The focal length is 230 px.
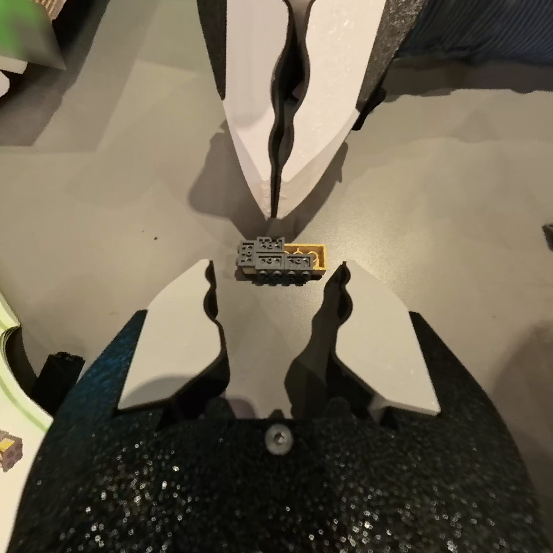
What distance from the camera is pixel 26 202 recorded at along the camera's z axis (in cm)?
16.9

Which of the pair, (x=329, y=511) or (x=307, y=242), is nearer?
(x=329, y=511)

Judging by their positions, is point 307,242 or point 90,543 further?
point 307,242

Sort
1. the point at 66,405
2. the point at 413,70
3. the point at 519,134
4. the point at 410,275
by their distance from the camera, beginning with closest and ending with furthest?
the point at 66,405, the point at 410,275, the point at 519,134, the point at 413,70

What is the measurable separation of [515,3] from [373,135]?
0.328 ft

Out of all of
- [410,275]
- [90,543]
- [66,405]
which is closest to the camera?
[90,543]

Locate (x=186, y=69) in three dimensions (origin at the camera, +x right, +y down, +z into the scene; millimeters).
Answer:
(-75, -175, 198)

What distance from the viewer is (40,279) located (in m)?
0.153

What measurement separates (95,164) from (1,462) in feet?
0.602

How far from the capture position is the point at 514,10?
143mm

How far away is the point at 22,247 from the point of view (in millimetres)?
160

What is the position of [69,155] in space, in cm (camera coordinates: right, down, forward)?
(-15.7, -9.3, 17.9)

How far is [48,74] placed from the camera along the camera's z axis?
0.669 feet

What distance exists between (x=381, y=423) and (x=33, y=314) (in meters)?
0.198

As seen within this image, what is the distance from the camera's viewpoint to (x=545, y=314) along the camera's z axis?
132mm

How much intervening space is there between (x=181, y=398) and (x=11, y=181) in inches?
9.03

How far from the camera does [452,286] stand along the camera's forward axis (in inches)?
5.45

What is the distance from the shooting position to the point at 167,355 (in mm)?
72

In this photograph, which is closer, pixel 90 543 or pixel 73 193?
pixel 90 543

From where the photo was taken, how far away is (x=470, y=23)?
151mm

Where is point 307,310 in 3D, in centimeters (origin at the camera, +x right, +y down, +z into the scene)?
(1.9, 2.0, 14.0)

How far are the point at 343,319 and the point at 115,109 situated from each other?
9.37 inches

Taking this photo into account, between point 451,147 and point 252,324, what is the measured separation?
7.23 inches
